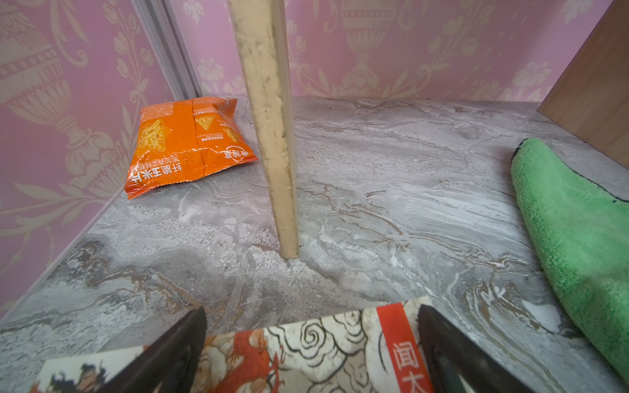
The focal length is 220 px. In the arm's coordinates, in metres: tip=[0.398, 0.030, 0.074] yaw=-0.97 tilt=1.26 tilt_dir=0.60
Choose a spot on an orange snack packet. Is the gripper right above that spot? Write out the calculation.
Orange snack packet: at (191, 142)
Spot straight below the gripper: (312, 354)
Offset right in the picture ~ -0.128 m
Offset up in the picture ~ 0.170 m
Picture right, in the arm's axes = (cos(yaw), sin(yaw)) = (cos(-0.97), sin(-0.97)) = (0.565, -0.825)
Picture up, in the arm's axes = (-sin(yaw), cos(yaw)) = (0.825, 0.565)
Move = offset right * picture right + offset up * picture up = -0.128 * (0.565, -0.825) + 0.170 * (0.825, 0.565) = (0.068, 0.202) m
New position = tip + move = (0.398, 0.030) + (0.068, 0.202) = (0.466, 0.232) m
Length of the move = sqrt(0.068**2 + 0.202**2) = 0.213 m
Lined up (within 0.02 m)? 0.213 >= 0.02, so no
